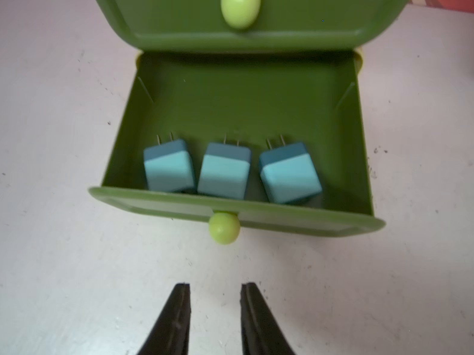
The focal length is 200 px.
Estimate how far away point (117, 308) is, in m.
0.17
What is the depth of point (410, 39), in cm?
24.9
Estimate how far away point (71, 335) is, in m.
0.17
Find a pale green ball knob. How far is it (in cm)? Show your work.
Location: (224, 223)
Edges: (209, 228), (240, 228)
Apparent size = 240 - 209 = 31 px
Physical size ≈ 2.2 cm
Distance = focal length * physical size / apparent size = 200 * 2.2 / 31 = 14.2 cm
